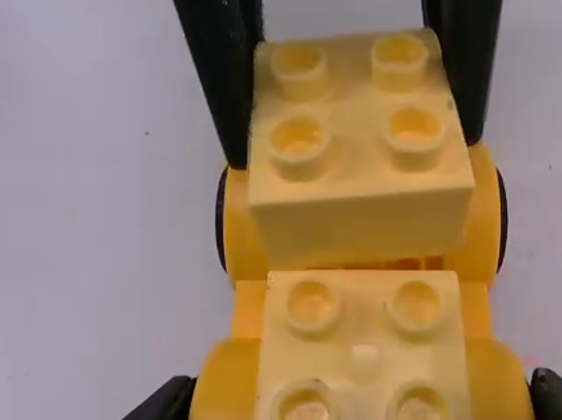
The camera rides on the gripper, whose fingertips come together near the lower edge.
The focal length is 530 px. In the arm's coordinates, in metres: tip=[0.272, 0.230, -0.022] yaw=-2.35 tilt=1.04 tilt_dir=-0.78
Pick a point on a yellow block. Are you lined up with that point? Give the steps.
Yellow block: at (361, 208)
Spot straight below the gripper: (359, 404)
Error right in the picture: about 0.000 m
Error up in the picture: about 0.020 m
Picture right, in the arm's axes = (cos(yaw), sin(yaw)) = (cos(-2.35), sin(-2.35)) = (-0.703, -0.711)
Picture up, in the arm's axes = (-sin(yaw), cos(yaw)) = (0.711, -0.703)
Move = error right * picture right + error up * picture up = 0.000 * (-0.703, -0.711) + 0.020 * (0.711, -0.703) = (0.014, -0.014) m
Goal = tip + move = (0.272, 0.230) + (0.014, -0.014) = (0.286, 0.216) m
Distance to move = sqrt(0.014^2 + (-0.014)^2) = 0.01980 m
Lined up (within 0.02 m)? 0.01980 < 0.02, so yes
